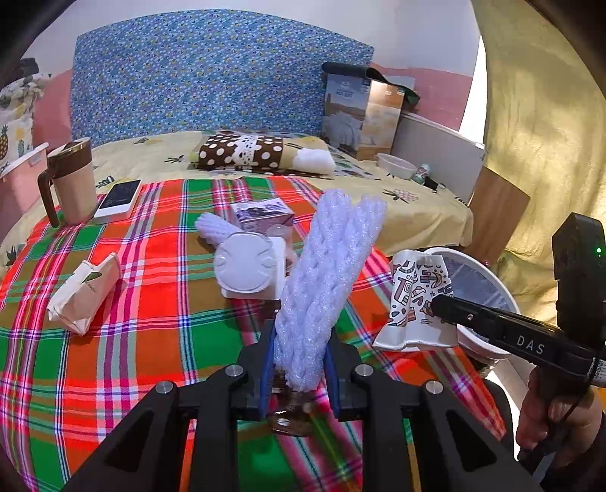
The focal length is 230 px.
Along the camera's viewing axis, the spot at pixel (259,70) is 0.981 metres out.
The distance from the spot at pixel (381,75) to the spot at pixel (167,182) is 1.145 metres.
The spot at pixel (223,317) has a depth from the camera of 0.200 metres.
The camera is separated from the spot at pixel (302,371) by 0.092 metres.
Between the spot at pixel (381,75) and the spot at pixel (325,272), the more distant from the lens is the spot at pixel (381,75).
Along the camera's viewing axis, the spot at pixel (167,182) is 0.373 metres out.
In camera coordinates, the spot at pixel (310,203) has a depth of 0.389 metres.
